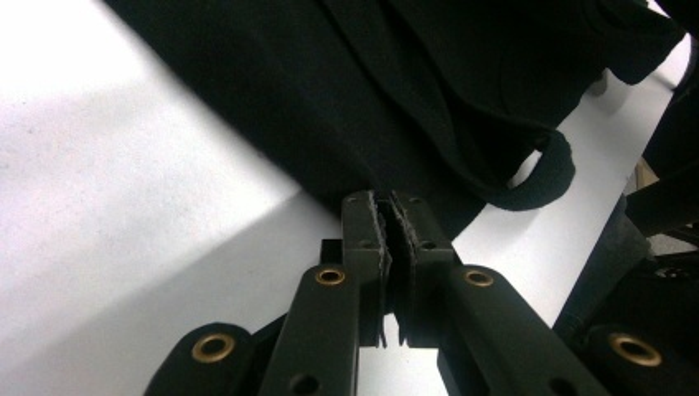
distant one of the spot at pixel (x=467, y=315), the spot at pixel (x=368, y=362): the spot at pixel (x=368, y=362)
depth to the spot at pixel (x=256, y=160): 0.118m
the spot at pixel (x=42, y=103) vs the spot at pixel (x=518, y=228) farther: the spot at pixel (x=518, y=228)
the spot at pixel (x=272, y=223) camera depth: 0.115m
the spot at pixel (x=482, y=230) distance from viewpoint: 0.156m
